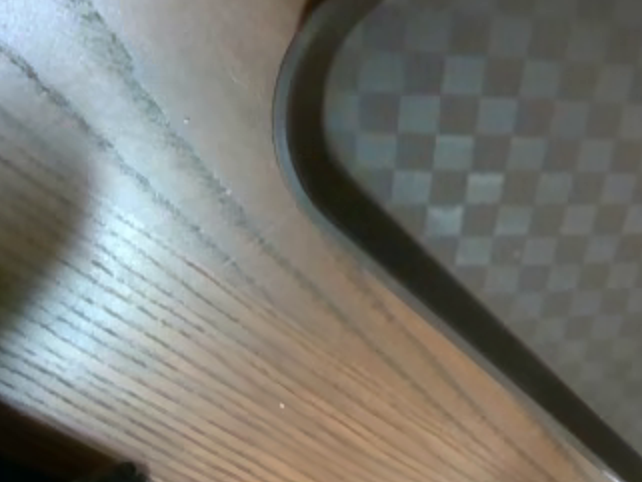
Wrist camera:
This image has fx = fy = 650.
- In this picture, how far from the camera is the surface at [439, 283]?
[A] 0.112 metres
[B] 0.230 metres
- [B] 0.230 metres
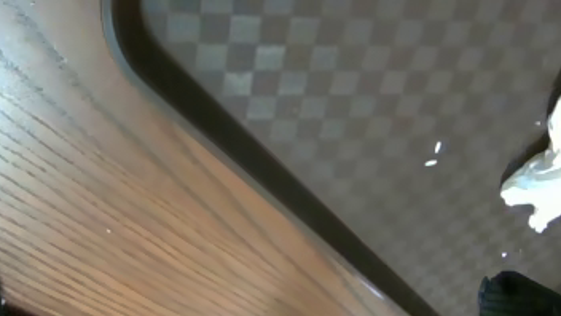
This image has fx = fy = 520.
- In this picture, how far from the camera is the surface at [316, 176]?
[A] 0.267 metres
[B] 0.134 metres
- [A] 0.267 metres
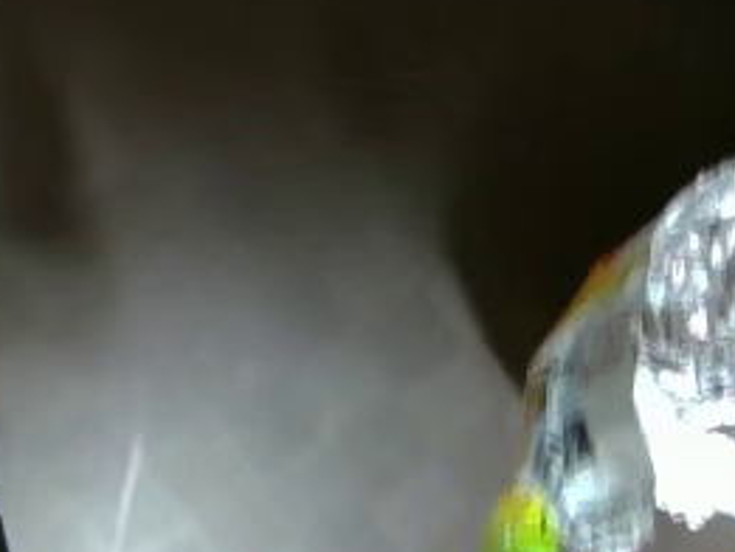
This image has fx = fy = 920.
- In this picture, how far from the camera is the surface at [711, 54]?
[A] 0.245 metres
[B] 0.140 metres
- [B] 0.140 metres
